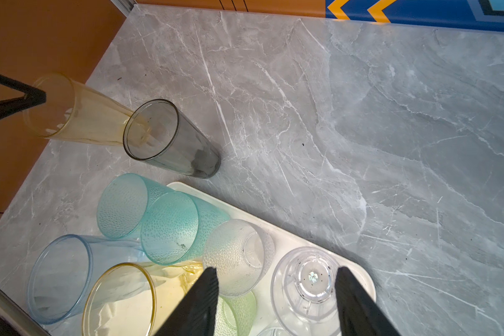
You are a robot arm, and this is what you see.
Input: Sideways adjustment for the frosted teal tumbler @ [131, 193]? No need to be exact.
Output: Left by 8 inches.
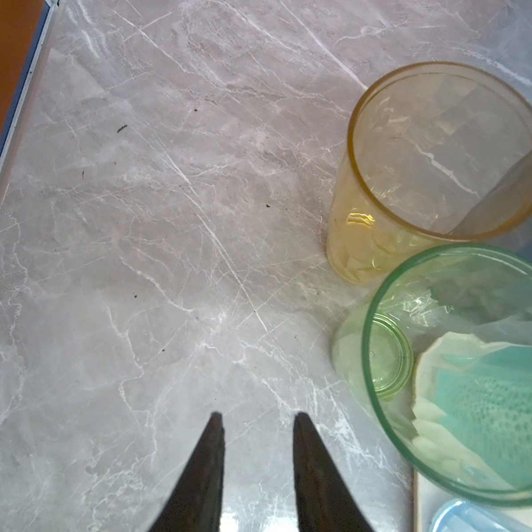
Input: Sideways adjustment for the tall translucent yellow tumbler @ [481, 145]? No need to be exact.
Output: Right by 4 inches.
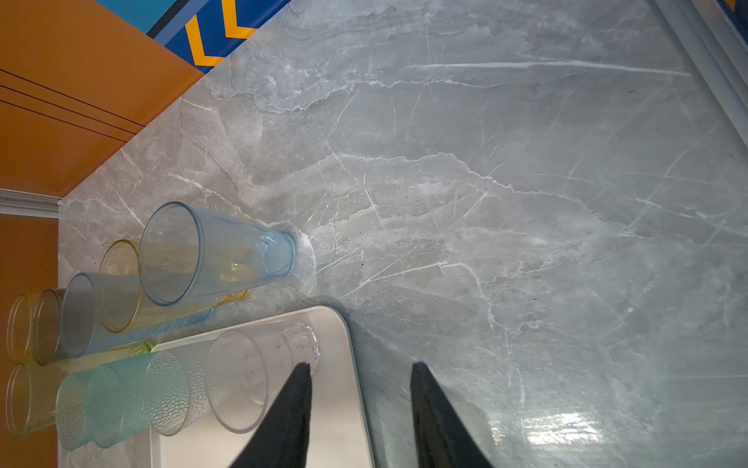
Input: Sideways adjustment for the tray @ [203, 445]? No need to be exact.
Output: Left by 9 inches.
